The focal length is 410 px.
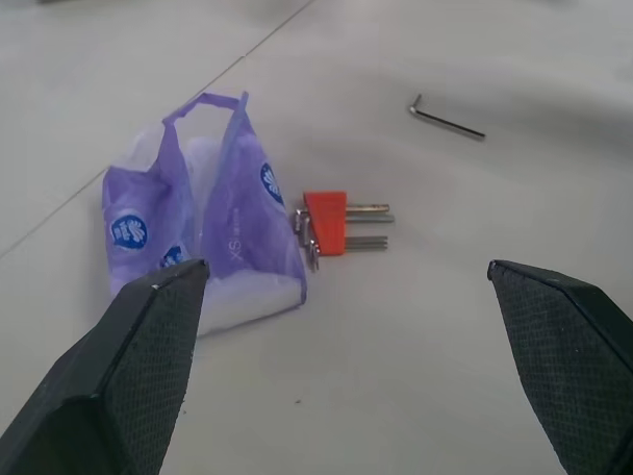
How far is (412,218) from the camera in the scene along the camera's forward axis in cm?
27.7

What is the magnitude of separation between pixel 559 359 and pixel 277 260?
0.548 feet

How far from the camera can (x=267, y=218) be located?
226 millimetres

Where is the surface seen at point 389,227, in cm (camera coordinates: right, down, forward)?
(4.9, -0.7, 27.2)

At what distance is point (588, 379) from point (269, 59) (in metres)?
0.390

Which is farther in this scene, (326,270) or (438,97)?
(438,97)

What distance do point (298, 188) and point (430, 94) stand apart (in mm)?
159

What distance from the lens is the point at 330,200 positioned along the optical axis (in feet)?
0.919

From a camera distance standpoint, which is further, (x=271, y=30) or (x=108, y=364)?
(x=271, y=30)

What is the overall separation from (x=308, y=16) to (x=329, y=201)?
0.271 m

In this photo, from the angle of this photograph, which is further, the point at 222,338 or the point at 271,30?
the point at 271,30

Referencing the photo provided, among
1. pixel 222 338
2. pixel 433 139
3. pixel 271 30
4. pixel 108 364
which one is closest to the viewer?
pixel 108 364

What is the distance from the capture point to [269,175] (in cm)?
23.2

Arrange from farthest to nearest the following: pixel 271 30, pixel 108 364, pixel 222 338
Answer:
pixel 271 30 > pixel 222 338 > pixel 108 364

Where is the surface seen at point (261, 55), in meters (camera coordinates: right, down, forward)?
(-0.053, -0.177, 0.397)

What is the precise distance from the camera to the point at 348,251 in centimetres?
26.1

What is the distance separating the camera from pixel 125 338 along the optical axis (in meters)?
0.063

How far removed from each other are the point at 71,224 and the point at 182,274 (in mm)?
233

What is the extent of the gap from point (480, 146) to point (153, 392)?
0.311m

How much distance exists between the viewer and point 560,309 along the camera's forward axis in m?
0.075

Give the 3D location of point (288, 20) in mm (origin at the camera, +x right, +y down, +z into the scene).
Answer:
(-29, -233, 437)

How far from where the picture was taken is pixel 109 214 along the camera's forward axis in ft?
0.765

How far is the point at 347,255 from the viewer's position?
0.851 feet
